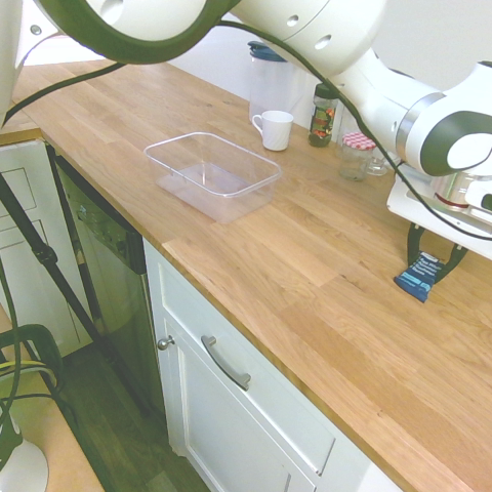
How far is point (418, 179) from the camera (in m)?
0.617
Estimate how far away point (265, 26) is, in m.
0.315
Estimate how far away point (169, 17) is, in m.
0.207
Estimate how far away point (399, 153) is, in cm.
50.8
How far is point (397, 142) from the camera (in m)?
0.499
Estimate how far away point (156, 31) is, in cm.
21.0
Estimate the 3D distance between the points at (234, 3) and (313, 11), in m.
0.076
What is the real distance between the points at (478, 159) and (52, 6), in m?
0.451
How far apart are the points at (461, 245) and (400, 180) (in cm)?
13.8
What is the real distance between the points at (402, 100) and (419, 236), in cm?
25.1
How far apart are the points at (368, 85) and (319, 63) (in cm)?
19.0
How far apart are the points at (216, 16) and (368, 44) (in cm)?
15.6
